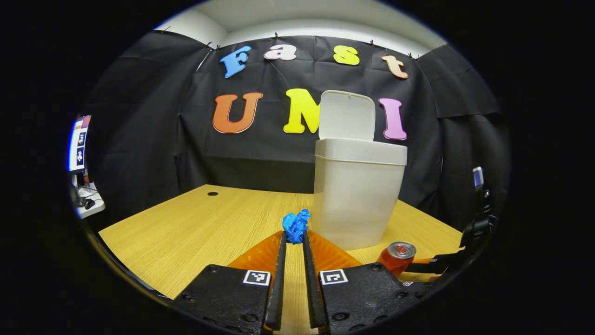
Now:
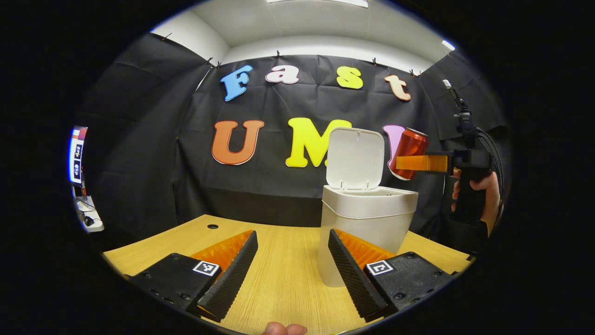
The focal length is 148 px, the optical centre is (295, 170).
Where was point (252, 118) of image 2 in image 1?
[251, 91]
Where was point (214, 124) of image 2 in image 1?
[214, 98]
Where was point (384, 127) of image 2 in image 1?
[380, 100]
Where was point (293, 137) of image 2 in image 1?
[290, 105]
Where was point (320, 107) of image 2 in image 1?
[318, 80]
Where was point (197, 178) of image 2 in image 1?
[198, 150]
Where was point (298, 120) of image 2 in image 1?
[295, 91]
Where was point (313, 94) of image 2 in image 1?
[310, 68]
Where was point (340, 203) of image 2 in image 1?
[328, 146]
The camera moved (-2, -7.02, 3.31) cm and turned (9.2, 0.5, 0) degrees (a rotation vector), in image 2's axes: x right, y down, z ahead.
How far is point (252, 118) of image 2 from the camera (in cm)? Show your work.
Same point in image 1: (251, 91)
Lens distortion: too large to triangulate
Estimated depth ~ 77.1 cm
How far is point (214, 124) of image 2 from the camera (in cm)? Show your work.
Same point in image 1: (214, 98)
Lens distortion: too large to triangulate
Estimated depth ~ 74.2 cm
